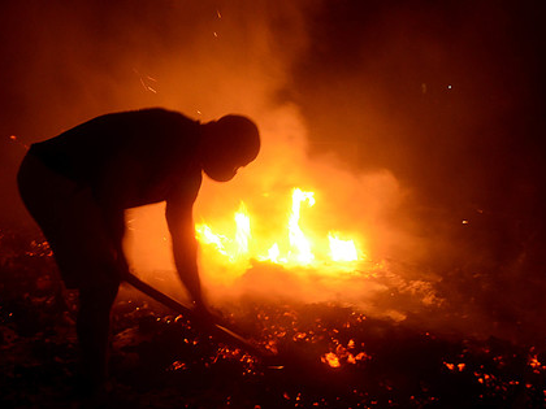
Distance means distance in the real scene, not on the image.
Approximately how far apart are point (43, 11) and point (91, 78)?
157 cm

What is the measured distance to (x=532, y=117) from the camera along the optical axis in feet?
32.0

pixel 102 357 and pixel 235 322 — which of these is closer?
pixel 102 357

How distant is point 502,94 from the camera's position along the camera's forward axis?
10.4 meters

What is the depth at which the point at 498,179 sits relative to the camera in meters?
10.2

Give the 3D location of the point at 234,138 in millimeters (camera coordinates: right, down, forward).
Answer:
(-239, -412, 2798)

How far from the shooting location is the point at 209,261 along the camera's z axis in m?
6.15

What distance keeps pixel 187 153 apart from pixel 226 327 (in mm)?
1309

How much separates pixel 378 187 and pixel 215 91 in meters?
4.35

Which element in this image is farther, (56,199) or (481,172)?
(481,172)

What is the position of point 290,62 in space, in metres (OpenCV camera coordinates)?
(0.43, -3.43, 10.93)

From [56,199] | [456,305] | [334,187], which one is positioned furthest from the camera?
[334,187]

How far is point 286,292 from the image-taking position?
16.1ft

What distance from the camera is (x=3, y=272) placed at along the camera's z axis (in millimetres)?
5185

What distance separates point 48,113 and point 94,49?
74.3 inches

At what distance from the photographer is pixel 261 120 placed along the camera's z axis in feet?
32.0

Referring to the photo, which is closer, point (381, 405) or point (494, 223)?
point (381, 405)

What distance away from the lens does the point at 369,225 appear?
8038 millimetres

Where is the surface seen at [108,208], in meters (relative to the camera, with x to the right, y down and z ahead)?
(-0.95, 0.03, 2.56)

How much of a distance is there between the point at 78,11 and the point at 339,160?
711 cm

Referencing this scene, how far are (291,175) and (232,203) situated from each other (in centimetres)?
144

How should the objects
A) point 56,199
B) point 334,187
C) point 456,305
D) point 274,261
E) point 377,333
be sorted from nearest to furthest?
point 56,199 → point 377,333 → point 456,305 → point 274,261 → point 334,187

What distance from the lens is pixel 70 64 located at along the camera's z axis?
10.2 metres
